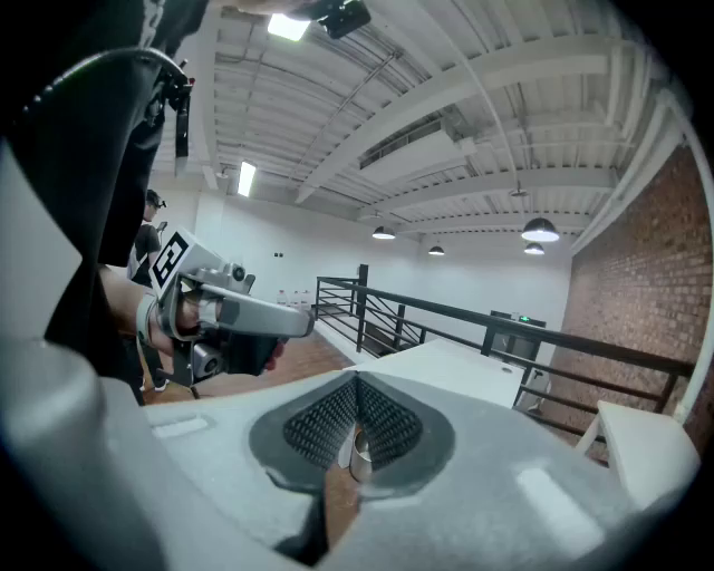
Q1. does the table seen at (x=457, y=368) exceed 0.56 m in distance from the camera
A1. Yes

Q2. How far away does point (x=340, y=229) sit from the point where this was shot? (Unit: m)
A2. 4.453 m

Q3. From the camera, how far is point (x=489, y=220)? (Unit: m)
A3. 3.449 m

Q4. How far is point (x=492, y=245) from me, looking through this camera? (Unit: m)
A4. 4.632 m

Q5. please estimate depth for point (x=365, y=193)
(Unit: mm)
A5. 3589 mm

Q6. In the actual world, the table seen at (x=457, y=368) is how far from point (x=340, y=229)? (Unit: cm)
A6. 433.1 cm

